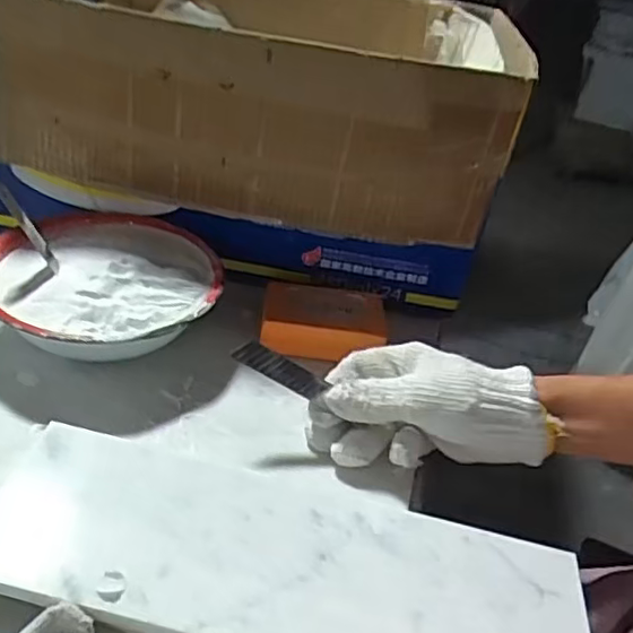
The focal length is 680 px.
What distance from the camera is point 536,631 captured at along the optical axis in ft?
1.100

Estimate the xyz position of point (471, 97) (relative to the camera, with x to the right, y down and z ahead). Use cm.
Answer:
(10.5, -14.8, 46.8)

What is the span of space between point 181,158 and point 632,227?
204.6cm

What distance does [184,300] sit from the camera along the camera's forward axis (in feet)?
1.528

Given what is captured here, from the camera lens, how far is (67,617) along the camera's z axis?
0.296 m

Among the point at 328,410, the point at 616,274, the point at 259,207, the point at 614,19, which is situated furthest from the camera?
the point at 614,19

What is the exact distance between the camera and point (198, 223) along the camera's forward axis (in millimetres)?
545

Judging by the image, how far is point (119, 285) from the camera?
463 mm

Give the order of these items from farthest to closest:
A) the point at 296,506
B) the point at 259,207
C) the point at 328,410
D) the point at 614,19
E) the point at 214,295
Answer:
the point at 614,19 → the point at 259,207 → the point at 214,295 → the point at 328,410 → the point at 296,506

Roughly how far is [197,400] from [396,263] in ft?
0.659

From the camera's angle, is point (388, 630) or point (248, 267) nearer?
point (388, 630)

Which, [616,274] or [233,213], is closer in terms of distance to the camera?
[233,213]

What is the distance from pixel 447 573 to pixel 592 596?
0.425ft

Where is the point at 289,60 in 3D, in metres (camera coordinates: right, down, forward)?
(-0.018, -0.173, 0.462)

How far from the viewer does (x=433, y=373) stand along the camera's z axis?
1.360ft

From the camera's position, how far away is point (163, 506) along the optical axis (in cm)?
35.3

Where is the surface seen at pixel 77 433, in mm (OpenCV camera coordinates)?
(-139, 68, 388)

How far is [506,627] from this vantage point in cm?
33.4

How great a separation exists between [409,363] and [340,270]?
15.2cm

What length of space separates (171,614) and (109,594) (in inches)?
1.19

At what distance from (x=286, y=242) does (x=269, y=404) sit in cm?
14.8

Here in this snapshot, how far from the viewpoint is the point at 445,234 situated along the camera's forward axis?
531 mm

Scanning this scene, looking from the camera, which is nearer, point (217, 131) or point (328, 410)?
point (328, 410)
